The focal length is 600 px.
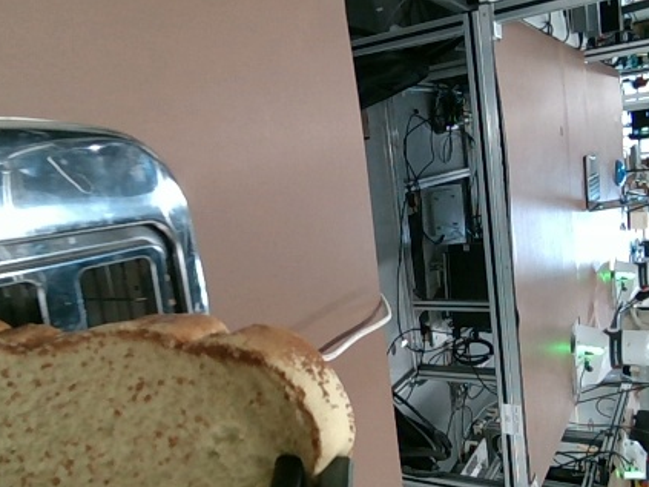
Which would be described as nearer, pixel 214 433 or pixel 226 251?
pixel 214 433

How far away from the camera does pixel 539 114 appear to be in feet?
5.186

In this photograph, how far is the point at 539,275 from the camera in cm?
151.8

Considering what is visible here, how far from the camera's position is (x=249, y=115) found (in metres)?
0.583

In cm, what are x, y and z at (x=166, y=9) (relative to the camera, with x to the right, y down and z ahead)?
(-13.0, -19.2, 50.3)

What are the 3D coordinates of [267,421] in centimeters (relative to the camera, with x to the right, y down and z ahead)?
(-1.4, 4.5, 14.8)

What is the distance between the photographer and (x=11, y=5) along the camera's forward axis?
1.291 feet

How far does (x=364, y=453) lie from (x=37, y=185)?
0.610m

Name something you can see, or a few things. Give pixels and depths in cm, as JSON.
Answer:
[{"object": "bread", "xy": [134, 453], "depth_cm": 16.6}]

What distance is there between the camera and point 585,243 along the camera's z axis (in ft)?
6.848

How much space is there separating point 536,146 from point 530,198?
0.168 m

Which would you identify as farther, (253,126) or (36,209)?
(253,126)

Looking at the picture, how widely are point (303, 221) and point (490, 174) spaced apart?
0.770 m

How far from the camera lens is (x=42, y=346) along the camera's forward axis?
17.4 centimetres

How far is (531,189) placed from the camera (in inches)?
57.89

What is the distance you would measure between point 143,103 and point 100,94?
0.038 m

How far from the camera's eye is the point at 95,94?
0.442 meters

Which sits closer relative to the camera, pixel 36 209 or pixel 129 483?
pixel 129 483
